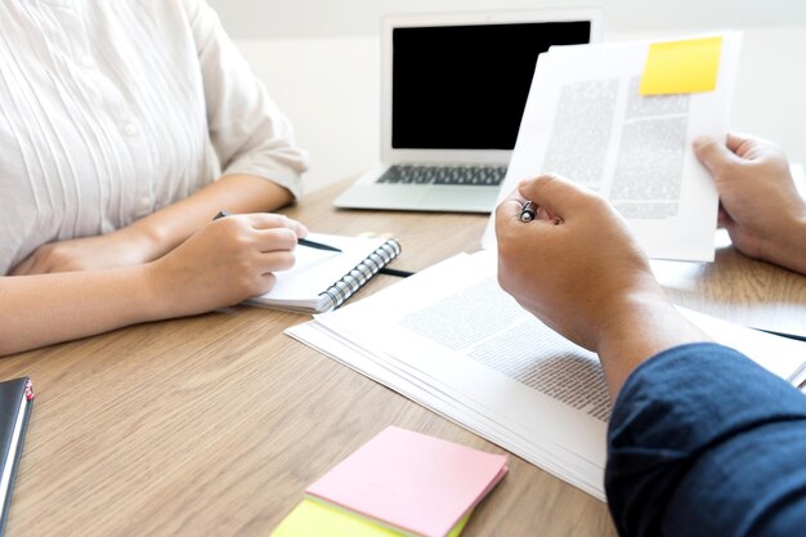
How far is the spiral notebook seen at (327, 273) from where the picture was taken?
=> 1.013 m
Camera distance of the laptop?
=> 1.407 m
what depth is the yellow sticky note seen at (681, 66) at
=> 1.091 m
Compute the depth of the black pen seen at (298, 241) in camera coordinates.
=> 1.059 m
